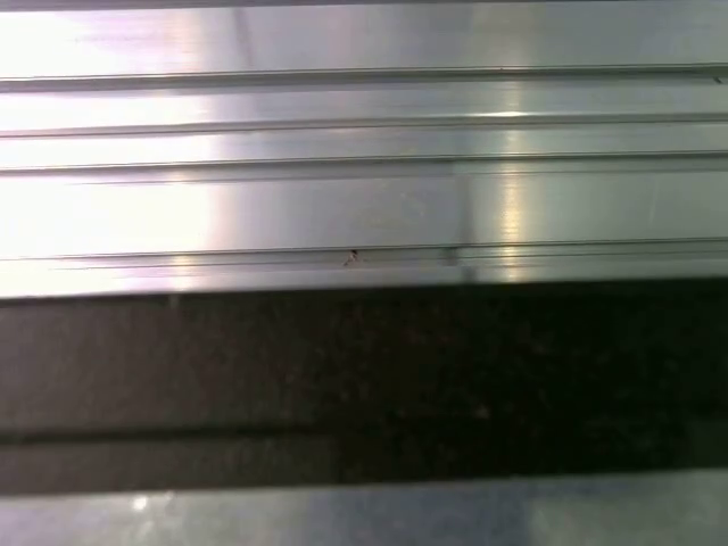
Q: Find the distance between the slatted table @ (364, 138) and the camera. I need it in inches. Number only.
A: 7.7
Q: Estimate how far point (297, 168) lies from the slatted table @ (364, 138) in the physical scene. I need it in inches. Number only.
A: 1.3
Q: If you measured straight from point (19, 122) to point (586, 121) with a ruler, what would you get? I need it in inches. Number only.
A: 9.8
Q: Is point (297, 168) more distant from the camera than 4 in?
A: Yes
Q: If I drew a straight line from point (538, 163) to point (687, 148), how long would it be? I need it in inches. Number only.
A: 2.6
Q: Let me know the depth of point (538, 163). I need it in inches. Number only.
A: 7.6
